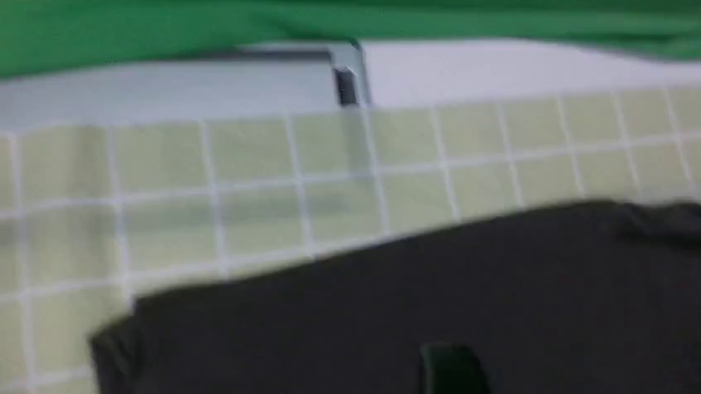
Q1. How far does the camera sit from the spot at (120,342)?
A: 323 millimeters B: 86 millimeters C: 133 millimeters D: 208 millimeters
A1. A

Q2. How much is the distance from the spot at (685,392) to the spot at (138,328)?
A: 327 millimeters B: 152 millimeters
A2. A

Q3. For the spot at (138,328) and the spot at (685,392), whose distance to the camera is larger?
A: the spot at (685,392) B: the spot at (138,328)
A3. A

Q4. Find the distance between the spot at (120,254) and the camera.
A: 1578 millimeters B: 560 millimeters C: 334 millimeters D: 940 millimeters
A4. C

Q5. Ranking the spot at (501,281) and the spot at (95,387) by distance from the camera, which comes out farther?
A: the spot at (95,387) B: the spot at (501,281)
A5. B

Q6. Estimate how far from the lens the spot at (154,46) is.
A: 634 millimeters B: 361 millimeters
A6. B

